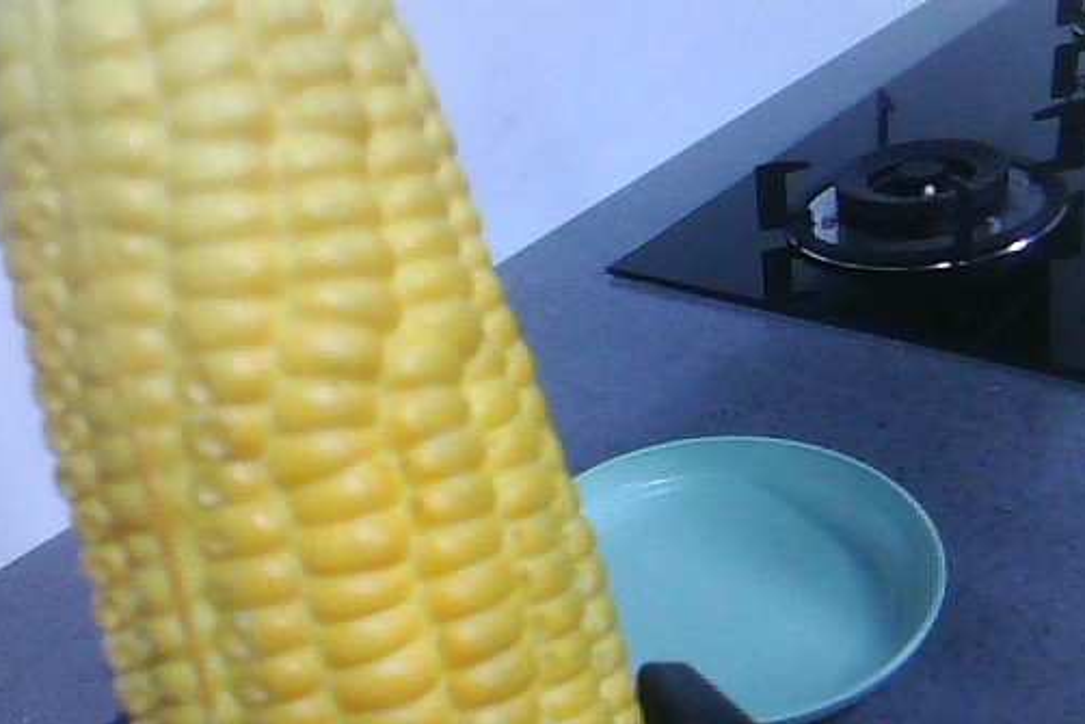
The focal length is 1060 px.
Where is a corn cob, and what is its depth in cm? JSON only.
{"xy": [366, 647], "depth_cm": 8.2}
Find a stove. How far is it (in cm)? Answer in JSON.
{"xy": [947, 215], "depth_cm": 70.4}
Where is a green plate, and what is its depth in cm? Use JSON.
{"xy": [774, 567], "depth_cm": 51.2}
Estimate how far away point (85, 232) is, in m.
0.082
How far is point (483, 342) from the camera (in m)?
0.090
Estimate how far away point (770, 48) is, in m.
1.019
